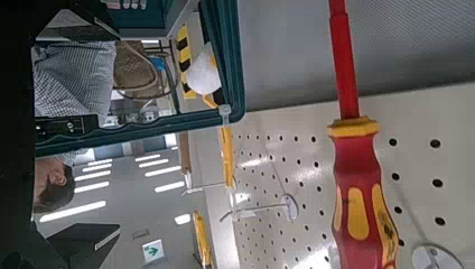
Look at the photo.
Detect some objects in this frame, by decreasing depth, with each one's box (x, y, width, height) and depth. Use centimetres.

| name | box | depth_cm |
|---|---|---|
| green exit sign | [142, 240, 23, 23] | 305.5 |
| brown bag | [113, 41, 53, 59] | 161.6 |
| yellow handled tool | [193, 211, 19, 57] | 44.2 |
| metal pegboard hook | [220, 194, 79, 28] | 32.9 |
| white round object | [187, 43, 35, 52] | 25.1 |
| red and yellow screwdriver | [327, 0, 72, 269] | 12.3 |

